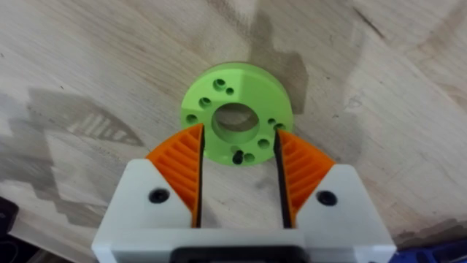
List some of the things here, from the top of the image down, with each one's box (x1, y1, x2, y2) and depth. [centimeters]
green plastic ring: [181, 63, 293, 166], 17.7 cm
black screw: [232, 150, 243, 164], 20.9 cm
black screw: [148, 188, 170, 204], 9.4 cm
black screw: [317, 191, 338, 206], 9.3 cm

